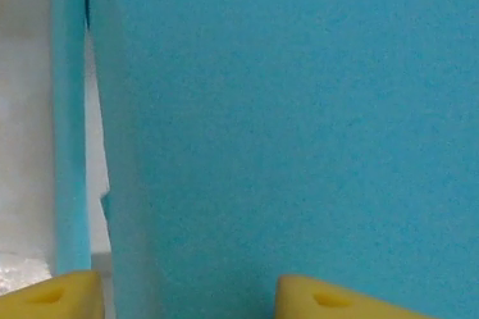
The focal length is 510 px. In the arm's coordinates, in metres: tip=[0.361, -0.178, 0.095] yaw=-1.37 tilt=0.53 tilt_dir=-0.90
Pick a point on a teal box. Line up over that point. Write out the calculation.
Teal box: pixel (349, 55)
Where the gripper would land: (177, 285)
Gap right in the picture ≈ 0.059 m
Gap up in the picture ≈ 0.040 m
Picture right, in the arm's axes = (cos(yaw), sin(yaw)) = (cos(-1.37), sin(-1.37)) = (0.199, -0.980)
Picture up, in the arm's axes = (-sin(yaw), cos(yaw)) = (0.980, 0.199)
Move = gap right * picture right + gap up * picture up = 0.059 * (0.199, -0.980) + 0.040 * (0.980, 0.199) = (0.051, -0.050) m
New position = tip + move = (0.361, -0.178) + (0.051, -0.050) = (0.412, -0.228) m
Distance to move = sqrt(0.051^2 + (-0.050)^2) = 0.071 m
Already lined up (within 0.02 m)? 0.071 >= 0.02, so no
